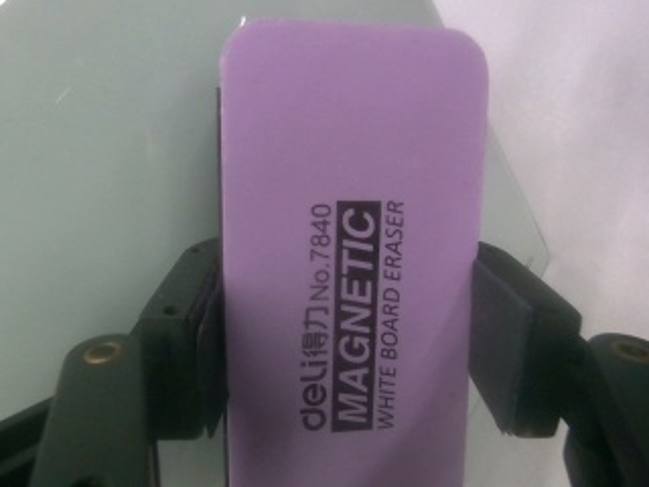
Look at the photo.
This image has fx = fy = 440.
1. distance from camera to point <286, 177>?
0.079 m
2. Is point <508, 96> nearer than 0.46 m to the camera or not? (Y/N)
Y
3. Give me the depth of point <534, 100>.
0.271 m
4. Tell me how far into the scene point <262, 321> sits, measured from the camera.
0.082 m
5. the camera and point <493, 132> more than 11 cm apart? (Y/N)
Y
